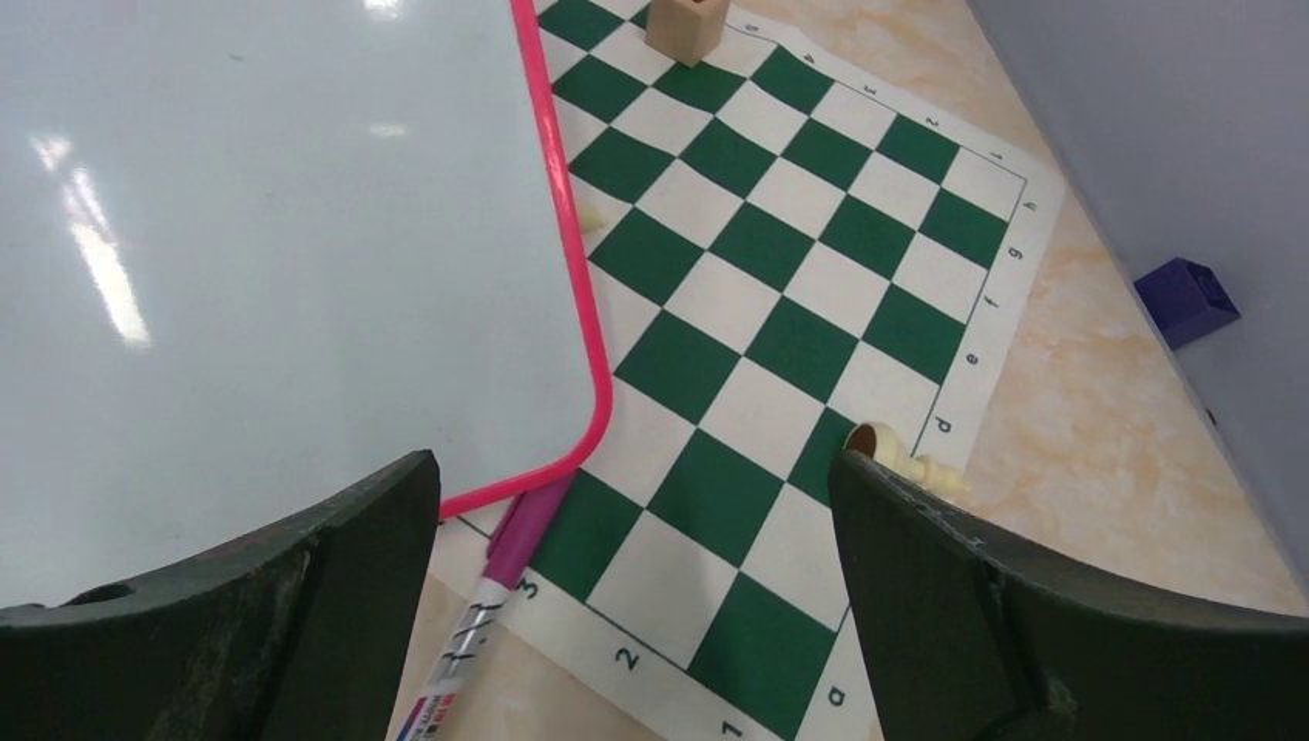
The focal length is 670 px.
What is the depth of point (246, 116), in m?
0.154
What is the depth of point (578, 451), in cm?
20.3
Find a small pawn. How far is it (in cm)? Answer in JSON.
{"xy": [869, 431], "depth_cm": 23.3}
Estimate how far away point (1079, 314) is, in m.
0.302
